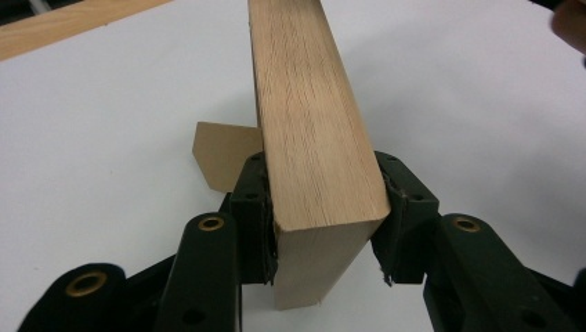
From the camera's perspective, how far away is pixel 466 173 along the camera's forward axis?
216 millimetres

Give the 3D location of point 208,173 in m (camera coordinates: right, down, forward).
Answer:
(-0.056, 0.005, 0.201)

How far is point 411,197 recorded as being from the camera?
0.07m

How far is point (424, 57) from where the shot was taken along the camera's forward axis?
0.942 feet

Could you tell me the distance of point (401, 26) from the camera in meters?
0.31

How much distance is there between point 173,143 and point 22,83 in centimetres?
14.5

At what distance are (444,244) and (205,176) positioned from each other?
0.17m

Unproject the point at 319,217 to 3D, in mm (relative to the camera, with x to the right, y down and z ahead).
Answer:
(6, 12, 69)

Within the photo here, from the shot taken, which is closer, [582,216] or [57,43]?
[582,216]

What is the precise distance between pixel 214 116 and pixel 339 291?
0.15m

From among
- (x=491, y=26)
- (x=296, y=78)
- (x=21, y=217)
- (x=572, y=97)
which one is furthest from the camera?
(x=491, y=26)

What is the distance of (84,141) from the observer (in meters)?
0.22

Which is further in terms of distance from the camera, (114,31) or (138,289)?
(114,31)

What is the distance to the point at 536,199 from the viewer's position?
0.21 m

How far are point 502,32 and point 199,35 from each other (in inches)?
12.57

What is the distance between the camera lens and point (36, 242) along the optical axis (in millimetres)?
177

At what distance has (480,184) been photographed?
8.33 inches
